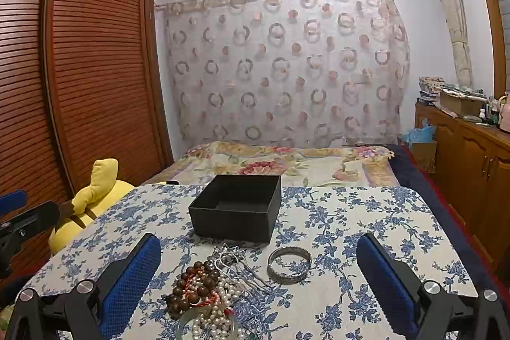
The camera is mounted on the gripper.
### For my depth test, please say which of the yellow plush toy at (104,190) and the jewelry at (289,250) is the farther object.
It would be the yellow plush toy.

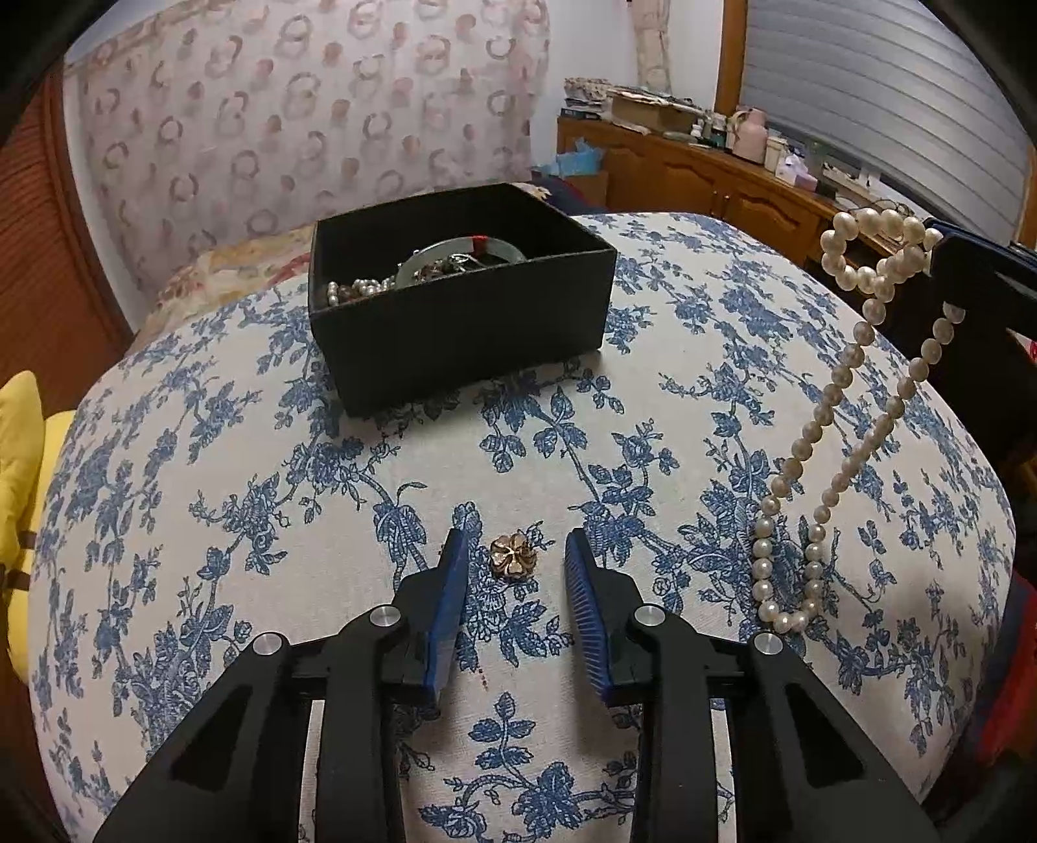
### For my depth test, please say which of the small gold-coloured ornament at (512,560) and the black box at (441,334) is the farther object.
It would be the black box.

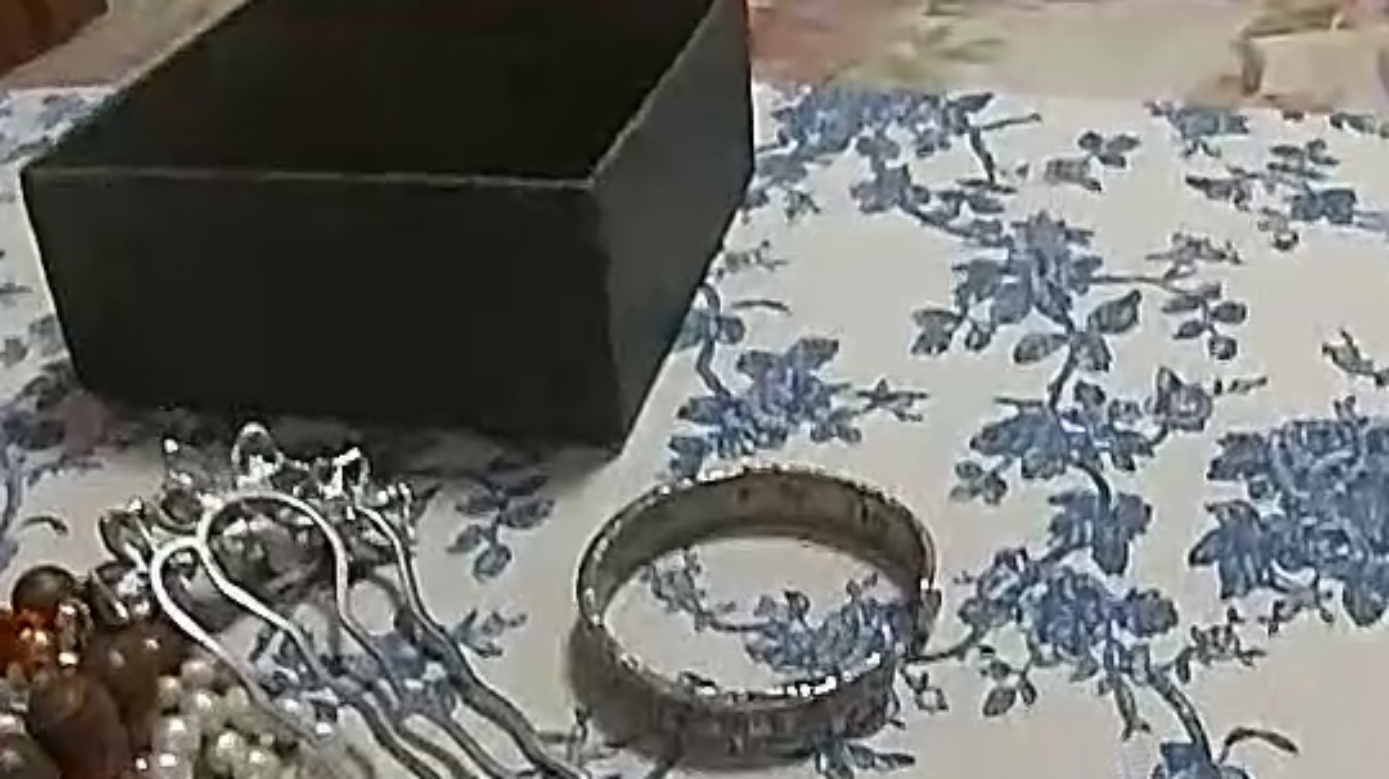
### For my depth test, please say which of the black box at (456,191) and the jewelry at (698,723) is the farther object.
It would be the black box.

